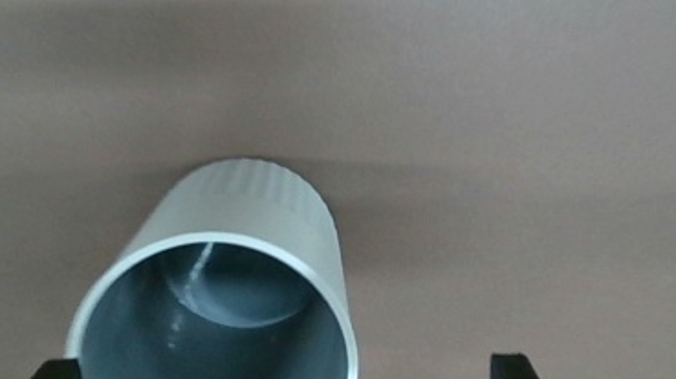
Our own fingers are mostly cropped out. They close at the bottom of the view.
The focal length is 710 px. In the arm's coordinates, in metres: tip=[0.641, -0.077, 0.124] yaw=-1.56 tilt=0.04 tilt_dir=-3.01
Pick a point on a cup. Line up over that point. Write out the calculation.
Cup: pixel (224, 350)
Going straight down, the gripper lands at: (302, 209)
Gap right in the image ≈ -0.032 m
Gap up in the image ≈ -0.053 m
Image right, in the arm's axes = (cos(yaw), sin(yaw)) = (cos(-1.56), sin(-1.56)) = (0.011, -1.000)
Image up, in the arm's axes = (-sin(yaw), cos(yaw)) = (1.000, 0.011)
Move = gap right * image right + gap up * image up = -0.032 * (0.011, -1.000) + (-0.053) * (1.000, 0.011) = (-0.053, 0.031) m
Target = tip + move = (0.641, -0.077) + (-0.053, 0.031) = (0.588, -0.046) m
Length of the move = sqrt((-0.053)^2 + 0.031^2) = 0.061 m
Lined up before moving (within 0.02 m)? 0.061 >= 0.02, so no
